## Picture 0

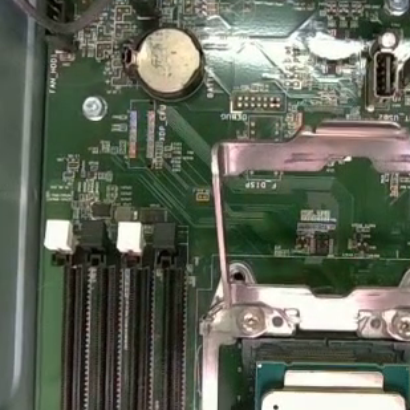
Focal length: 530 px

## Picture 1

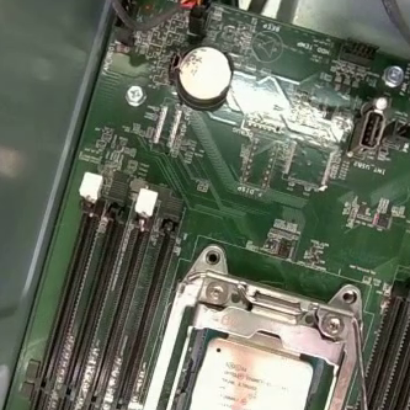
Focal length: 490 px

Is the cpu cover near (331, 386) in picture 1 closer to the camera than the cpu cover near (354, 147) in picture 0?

No.

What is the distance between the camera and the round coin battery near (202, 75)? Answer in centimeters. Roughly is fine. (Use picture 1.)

Approximately 18 cm.

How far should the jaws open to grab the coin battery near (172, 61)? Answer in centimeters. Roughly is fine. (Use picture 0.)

Approximately 2 cm.

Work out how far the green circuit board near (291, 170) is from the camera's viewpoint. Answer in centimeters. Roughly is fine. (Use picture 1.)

Approximately 19 cm.

